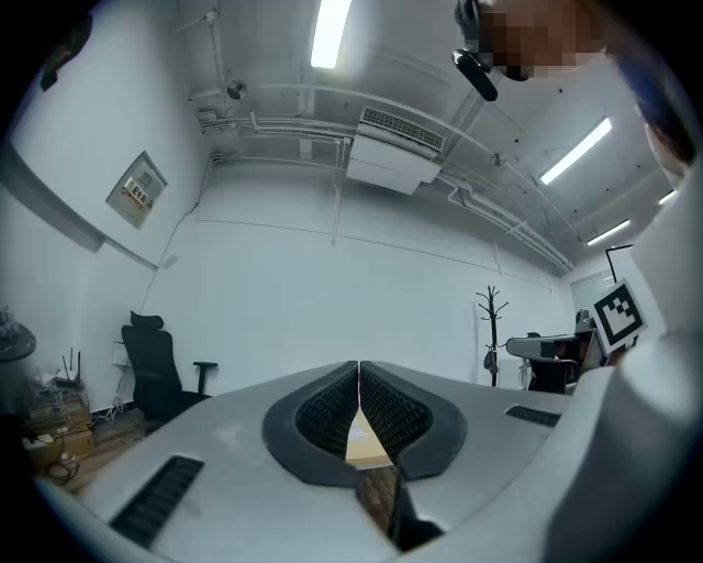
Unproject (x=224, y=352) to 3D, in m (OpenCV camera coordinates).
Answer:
(-1.098, 0.603, 1.122)

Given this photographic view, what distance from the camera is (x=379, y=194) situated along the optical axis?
6.594 feet

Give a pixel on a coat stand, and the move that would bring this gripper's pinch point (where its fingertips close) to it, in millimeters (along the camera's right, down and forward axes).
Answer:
[493,331], offset (1555, 520, 1402)

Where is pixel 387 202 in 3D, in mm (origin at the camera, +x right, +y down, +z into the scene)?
(409, -997, 1986)

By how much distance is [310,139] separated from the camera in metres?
1.483

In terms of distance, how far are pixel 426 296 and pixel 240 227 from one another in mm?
2098

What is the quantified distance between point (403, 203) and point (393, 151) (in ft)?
2.503

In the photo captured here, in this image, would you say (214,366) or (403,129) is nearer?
(214,366)

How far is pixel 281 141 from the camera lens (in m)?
1.635

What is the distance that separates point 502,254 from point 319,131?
10.790 ft

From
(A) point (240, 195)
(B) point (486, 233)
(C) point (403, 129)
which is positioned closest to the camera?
(C) point (403, 129)

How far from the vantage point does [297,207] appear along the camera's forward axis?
1679mm

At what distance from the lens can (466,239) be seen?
7.069 feet

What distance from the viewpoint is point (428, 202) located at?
7.181 ft

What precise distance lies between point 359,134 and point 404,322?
1886mm

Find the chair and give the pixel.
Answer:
(154,371)

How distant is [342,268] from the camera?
1581mm

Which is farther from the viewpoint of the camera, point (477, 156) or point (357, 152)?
point (477, 156)

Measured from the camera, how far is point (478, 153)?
162.6 cm
